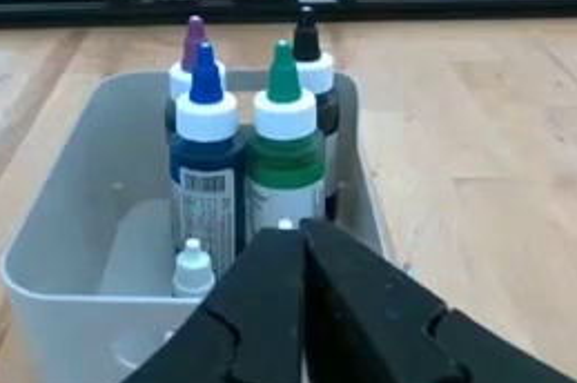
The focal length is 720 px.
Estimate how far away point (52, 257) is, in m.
0.29
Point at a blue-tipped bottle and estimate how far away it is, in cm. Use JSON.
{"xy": [208, 141], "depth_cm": 31.5}
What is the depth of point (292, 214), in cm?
32.7
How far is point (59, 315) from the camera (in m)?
0.23
